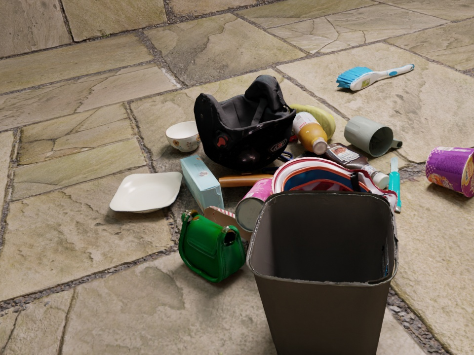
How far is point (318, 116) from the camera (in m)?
1.276
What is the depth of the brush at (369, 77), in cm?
159.8
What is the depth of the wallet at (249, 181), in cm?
110.3
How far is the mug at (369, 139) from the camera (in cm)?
120.5
